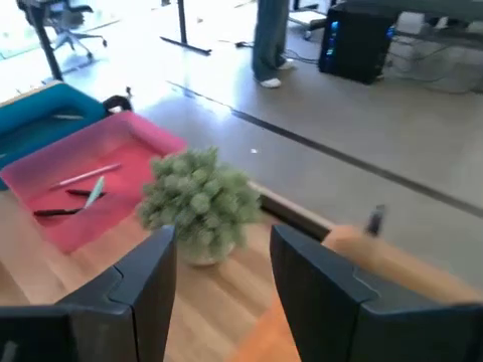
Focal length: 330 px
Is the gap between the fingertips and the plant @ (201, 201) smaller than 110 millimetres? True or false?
False

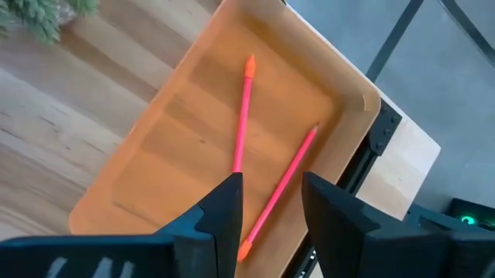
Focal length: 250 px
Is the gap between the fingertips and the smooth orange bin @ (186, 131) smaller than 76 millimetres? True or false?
False

